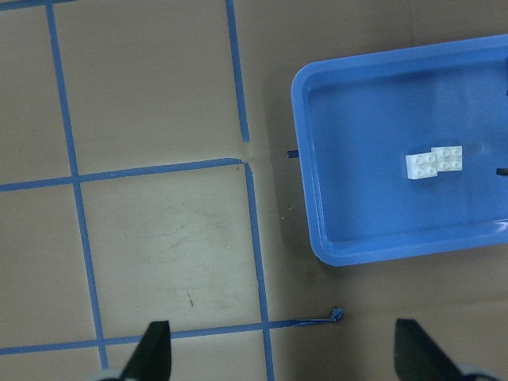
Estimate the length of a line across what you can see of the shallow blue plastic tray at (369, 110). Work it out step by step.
Physical size ≈ 26.3 cm
Edges: (397, 50), (424, 253)
Size in the image = √((424 − 397)² + (253 − 50)²) = 205 px
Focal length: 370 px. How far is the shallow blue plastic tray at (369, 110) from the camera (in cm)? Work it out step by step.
Depth = focal length × physical size ÷ size in the image = 370 × 26.3 ÷ 205 = 47.5 cm
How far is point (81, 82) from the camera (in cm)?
50.1
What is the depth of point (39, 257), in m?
0.53
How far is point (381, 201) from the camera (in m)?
0.51
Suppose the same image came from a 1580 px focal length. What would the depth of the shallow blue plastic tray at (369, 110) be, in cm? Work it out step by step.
Depth = focal length × physical size ÷ size in the image = 1580 × 26.3 ÷ 205 = 202.7 cm
